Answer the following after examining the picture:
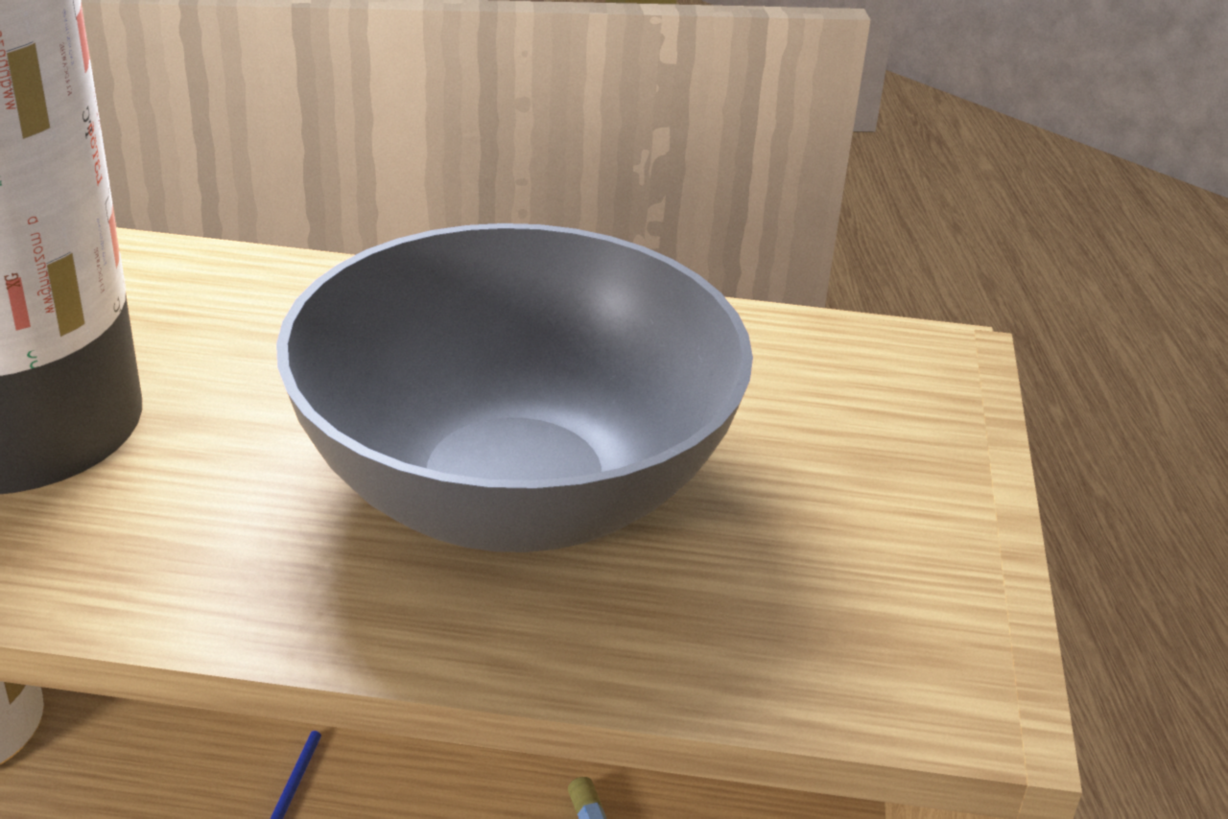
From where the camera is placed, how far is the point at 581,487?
373 mm

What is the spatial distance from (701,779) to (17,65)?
38.6cm

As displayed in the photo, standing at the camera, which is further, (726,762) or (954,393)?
(954,393)

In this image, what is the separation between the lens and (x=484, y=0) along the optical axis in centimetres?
101.5

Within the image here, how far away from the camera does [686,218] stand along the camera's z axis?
43.40 inches

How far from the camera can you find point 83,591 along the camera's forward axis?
403 mm

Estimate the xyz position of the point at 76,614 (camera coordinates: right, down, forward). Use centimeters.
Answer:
(-13.9, 5.3, 39.6)

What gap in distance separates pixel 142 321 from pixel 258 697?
6.85 inches

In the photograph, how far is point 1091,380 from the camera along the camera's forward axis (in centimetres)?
294.4

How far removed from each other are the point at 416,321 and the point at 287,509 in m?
0.07

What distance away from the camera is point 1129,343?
305.8cm

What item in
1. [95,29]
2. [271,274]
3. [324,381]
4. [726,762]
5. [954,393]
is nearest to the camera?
[726,762]

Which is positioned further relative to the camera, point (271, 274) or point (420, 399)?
point (271, 274)

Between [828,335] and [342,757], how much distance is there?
0.27 meters

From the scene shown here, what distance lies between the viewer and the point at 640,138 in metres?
1.06

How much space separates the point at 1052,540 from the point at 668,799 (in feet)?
6.77

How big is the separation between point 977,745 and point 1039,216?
3.27m

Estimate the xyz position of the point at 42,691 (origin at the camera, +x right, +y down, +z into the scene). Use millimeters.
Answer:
(-239, 118, 639)

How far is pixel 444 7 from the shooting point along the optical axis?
1002 mm

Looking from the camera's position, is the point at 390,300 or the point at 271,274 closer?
the point at 390,300

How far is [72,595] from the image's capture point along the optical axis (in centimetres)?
40.2

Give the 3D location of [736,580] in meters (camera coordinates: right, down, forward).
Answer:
(0.034, 0.047, 0.421)

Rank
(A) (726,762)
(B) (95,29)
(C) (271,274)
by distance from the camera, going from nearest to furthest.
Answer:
(A) (726,762)
(C) (271,274)
(B) (95,29)
